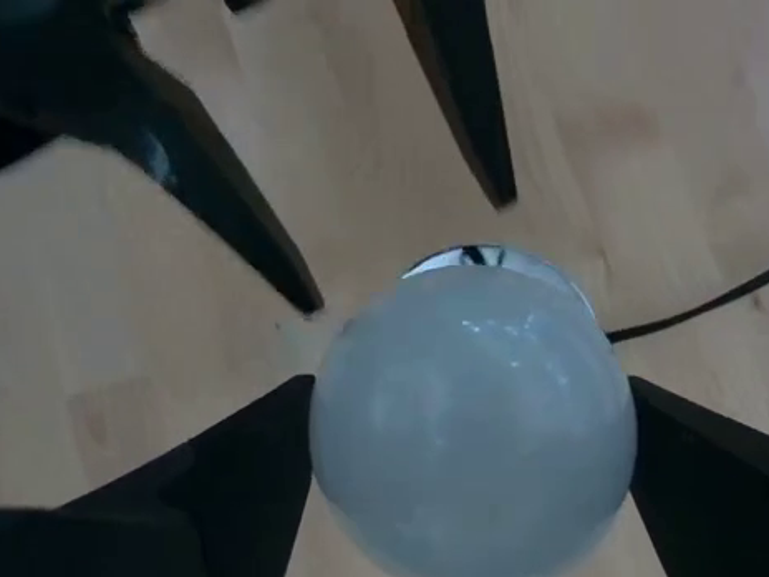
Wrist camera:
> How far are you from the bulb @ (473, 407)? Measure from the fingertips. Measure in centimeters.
About 2.3 cm
